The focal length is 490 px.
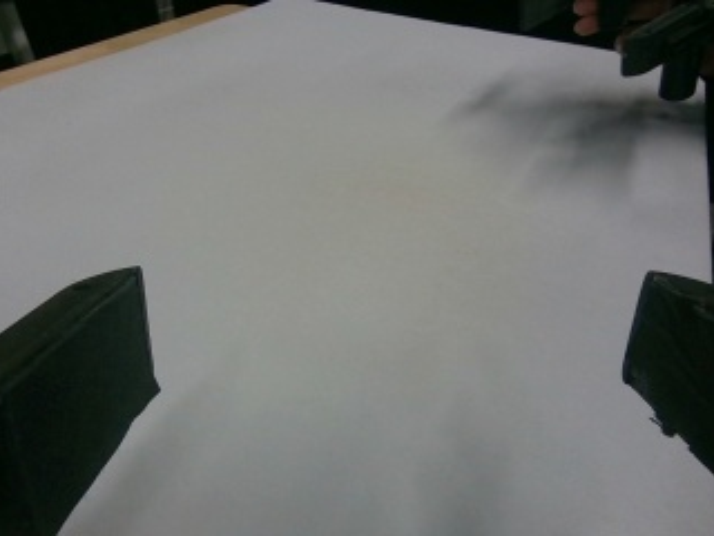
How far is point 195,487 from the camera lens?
15.4 cm

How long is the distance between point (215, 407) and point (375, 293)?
0.089 metres

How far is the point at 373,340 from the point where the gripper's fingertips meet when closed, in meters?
0.095

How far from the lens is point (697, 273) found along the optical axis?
9.93 inches

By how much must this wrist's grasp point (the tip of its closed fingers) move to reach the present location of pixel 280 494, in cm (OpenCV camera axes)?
(-3.1, 6.5, 4.1)

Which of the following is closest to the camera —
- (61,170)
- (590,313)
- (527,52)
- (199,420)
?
(199,420)

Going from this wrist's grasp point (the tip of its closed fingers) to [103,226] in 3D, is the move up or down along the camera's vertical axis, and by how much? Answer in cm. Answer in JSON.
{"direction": "up", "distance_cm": 2.9}

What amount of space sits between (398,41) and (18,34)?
4.410ft

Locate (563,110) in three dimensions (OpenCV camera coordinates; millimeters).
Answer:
(167, -128, 397)

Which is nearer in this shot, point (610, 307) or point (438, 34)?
point (610, 307)

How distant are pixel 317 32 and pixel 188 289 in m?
0.404

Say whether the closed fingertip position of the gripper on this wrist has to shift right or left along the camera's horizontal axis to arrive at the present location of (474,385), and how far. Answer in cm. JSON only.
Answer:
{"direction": "right", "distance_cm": 4.0}

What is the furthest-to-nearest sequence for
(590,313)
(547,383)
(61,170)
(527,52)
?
(527,52) → (61,170) → (590,313) → (547,383)

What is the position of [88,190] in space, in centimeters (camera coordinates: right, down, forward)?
(-15.7, -4.5, 27.7)

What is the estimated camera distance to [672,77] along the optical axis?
369 millimetres

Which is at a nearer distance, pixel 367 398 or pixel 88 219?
pixel 367 398

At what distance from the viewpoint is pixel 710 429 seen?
0.236 ft

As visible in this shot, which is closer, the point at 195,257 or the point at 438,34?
the point at 195,257

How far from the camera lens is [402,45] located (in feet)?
1.647

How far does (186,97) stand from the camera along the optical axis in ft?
1.257

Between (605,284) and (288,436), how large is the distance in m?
0.171

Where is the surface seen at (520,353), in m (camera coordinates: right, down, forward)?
(0.069, 0.036, 0.206)

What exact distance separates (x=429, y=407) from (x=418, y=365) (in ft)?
0.065

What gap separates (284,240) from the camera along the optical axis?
253 mm

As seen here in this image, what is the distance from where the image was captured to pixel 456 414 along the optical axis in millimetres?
182

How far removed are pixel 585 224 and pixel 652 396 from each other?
0.219 metres

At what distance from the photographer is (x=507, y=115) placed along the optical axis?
386 mm
